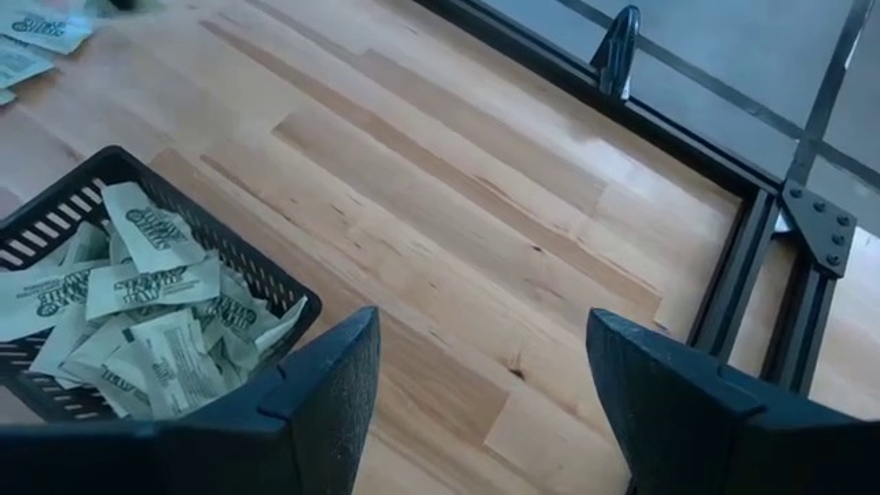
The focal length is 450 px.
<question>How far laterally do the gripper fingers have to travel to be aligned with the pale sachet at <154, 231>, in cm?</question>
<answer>17.6 centimetres left</answer>
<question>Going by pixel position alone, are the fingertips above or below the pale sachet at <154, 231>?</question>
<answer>Below</answer>
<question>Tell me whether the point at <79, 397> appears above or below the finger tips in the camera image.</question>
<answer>Below</answer>
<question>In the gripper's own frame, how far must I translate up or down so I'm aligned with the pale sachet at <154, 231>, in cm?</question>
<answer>2.2 centimetres down</answer>
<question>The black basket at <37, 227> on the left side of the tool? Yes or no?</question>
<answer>Yes</answer>
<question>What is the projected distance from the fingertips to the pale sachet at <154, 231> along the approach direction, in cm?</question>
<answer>Approx. 13.9 centimetres</answer>
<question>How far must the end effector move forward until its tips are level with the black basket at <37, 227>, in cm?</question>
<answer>Approx. 12.9 centimetres</answer>
